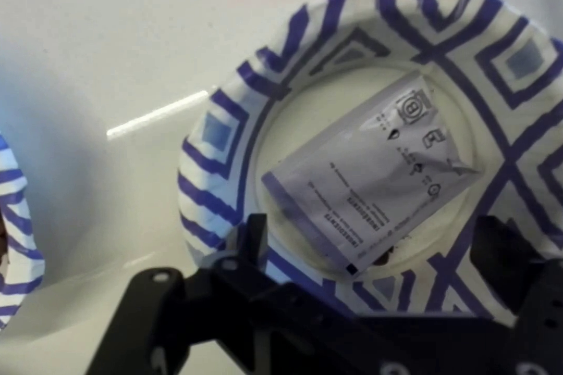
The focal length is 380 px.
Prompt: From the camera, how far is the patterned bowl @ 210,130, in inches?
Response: It's 4.8 in away.

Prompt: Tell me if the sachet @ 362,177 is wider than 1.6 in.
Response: Yes.

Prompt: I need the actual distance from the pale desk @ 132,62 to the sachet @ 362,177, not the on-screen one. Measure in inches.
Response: It's about 4.0 in.

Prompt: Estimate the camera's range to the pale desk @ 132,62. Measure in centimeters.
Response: Close to 14.6 cm.

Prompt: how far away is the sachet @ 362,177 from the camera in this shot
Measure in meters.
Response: About 0.164 m from the camera.

